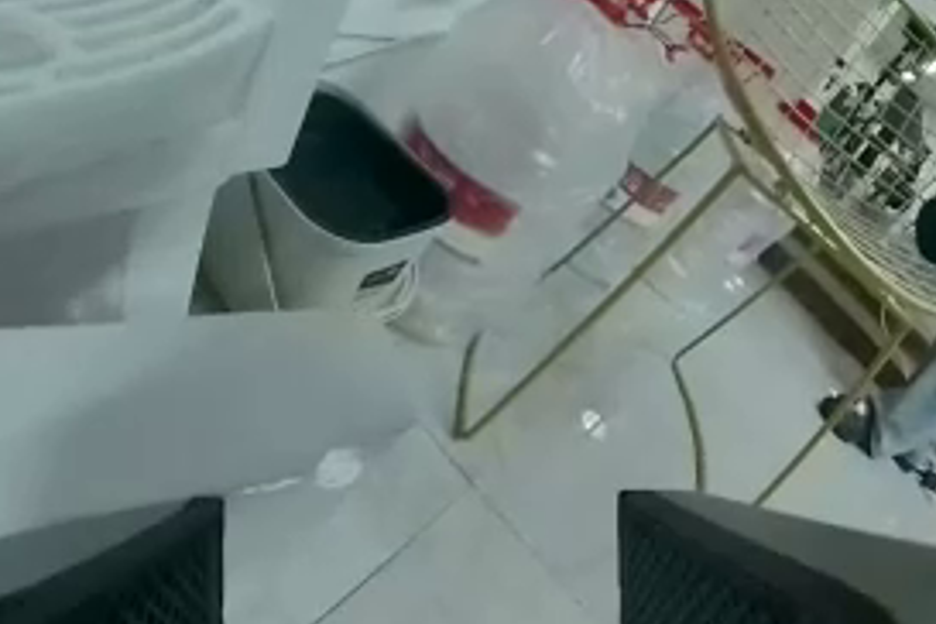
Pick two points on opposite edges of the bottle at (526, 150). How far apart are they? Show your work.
True size ~ 24.6 cm
Edges: (412, 99), (609, 187)
Size in pixels = sqrt((609 - 412)**2 + (187 - 99)**2) = 216 px
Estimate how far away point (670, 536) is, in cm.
7.3
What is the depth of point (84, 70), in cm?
7.3
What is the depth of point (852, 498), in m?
0.909
